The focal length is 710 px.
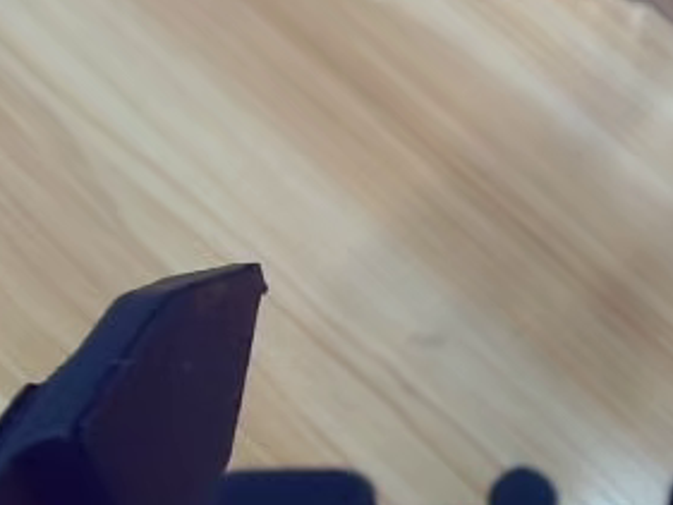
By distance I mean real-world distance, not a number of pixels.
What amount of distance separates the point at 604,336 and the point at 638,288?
0.023 meters

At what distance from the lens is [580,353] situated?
0.254m

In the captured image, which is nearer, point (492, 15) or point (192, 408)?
point (192, 408)

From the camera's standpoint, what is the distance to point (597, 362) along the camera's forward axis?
0.252m

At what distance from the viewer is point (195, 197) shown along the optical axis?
0.310 m

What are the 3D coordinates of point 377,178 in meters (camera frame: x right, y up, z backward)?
(0.016, 0.030, -0.292)

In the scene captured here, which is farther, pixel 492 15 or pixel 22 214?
pixel 22 214

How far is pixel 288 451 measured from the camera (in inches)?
10.88

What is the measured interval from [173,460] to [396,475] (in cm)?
18.0

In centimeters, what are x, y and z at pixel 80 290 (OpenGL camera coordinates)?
(-9.8, -1.6, -31.4)

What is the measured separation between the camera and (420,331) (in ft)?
0.896

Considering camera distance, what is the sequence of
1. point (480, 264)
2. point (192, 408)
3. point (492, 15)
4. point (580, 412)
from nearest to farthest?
1. point (192, 408)
2. point (580, 412)
3. point (480, 264)
4. point (492, 15)

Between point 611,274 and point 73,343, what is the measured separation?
211 millimetres

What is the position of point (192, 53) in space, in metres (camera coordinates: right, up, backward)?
(-0.057, 0.082, -0.326)

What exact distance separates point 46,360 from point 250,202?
9.9 centimetres

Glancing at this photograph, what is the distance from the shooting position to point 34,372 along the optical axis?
1.018 feet

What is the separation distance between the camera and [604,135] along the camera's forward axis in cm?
27.1

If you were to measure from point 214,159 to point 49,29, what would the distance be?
9.5 cm

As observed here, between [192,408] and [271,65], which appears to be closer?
[192,408]

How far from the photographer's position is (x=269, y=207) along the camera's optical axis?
0.301m

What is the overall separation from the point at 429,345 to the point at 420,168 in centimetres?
7.1

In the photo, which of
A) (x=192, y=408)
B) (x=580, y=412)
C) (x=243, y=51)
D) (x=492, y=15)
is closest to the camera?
(x=192, y=408)

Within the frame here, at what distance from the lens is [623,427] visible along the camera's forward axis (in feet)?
0.799
